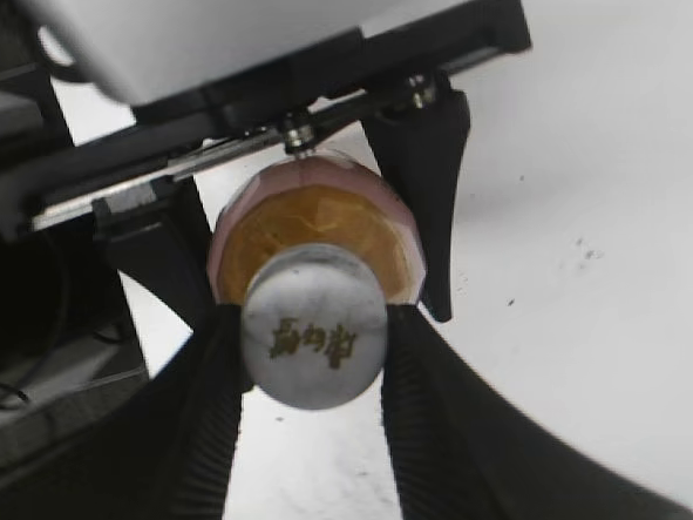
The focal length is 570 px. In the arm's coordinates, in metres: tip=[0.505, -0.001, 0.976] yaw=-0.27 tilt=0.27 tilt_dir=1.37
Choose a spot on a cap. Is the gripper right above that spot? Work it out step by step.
Cap: at (312, 342)
Going straight down, the gripper lands at: (314, 348)
Error right in the picture: about 0.000 m
Error up in the picture: about 0.005 m
Picture right, in the arm's axes = (cos(yaw), sin(yaw)) = (cos(-0.27), sin(-0.27)) = (0.964, -0.267)
Picture up, in the arm's axes = (-sin(yaw), cos(yaw)) = (0.267, 0.964)
Move = error right * picture right + error up * picture up = 0.000 * (0.964, -0.267) + 0.005 * (0.267, 0.964) = (0.001, 0.005) m
Target = tip + move = (0.505, -0.001) + (0.001, 0.005) = (0.506, 0.004) m
Distance to move = sqrt(0.001^2 + 0.005^2) = 0.005 m
Lined up (within 0.02 m)? 0.005 < 0.02, so yes
